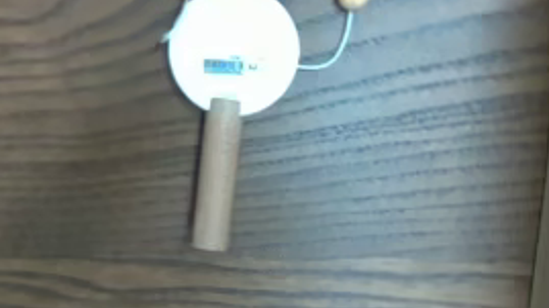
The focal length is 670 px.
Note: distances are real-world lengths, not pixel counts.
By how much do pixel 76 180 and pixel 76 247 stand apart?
0.093 feet

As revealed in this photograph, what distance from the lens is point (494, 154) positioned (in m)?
0.277

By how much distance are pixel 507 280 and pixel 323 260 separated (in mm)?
77

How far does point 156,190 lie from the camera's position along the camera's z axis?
0.886 feet

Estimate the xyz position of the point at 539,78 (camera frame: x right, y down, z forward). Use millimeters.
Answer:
(105, -29, 276)

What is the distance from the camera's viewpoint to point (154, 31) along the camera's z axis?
0.267 meters

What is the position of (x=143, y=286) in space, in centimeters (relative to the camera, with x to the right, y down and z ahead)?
(-5.5, 5.6, 27.2)

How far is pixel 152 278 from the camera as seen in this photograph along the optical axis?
27.2 centimetres

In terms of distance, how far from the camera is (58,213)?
26.8cm

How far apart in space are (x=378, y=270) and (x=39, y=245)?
142 millimetres

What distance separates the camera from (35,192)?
26.8 centimetres

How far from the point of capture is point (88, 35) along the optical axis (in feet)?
0.872

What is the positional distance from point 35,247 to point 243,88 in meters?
0.109

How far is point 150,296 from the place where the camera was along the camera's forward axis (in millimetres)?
272

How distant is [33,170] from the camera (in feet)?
0.876

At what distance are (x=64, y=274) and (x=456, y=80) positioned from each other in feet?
0.586

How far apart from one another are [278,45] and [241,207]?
6.6 centimetres

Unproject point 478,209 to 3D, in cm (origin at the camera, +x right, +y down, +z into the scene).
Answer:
(8.3, 2.3, 27.7)
